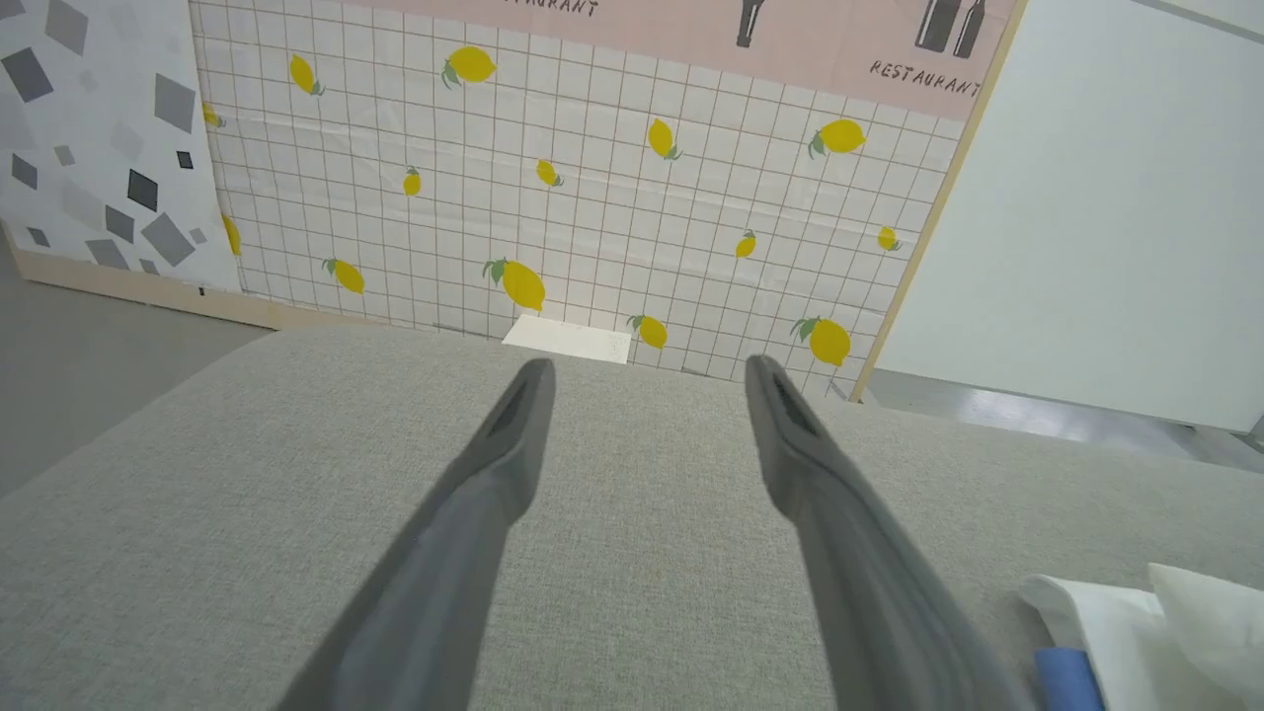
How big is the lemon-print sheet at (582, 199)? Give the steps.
Actual span ≈ 121.2 cm
Opposite edges: (210, 135), (909, 256)
Span in pixels = √((909 − 210)² + (256 − 135)²) = 709 px
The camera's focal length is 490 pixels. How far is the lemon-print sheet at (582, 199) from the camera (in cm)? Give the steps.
Distance from the camera = focal length × actual span / span in pixels = 490 × 121.2 / 709 = 83.8 cm
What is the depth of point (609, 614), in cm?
20.7
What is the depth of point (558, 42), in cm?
71.9
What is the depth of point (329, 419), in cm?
29.5
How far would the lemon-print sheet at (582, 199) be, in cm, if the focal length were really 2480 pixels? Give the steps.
Distance from the camera = focal length × actual span / span in pixels = 2480 × 121.2 / 709 = 423.9 cm
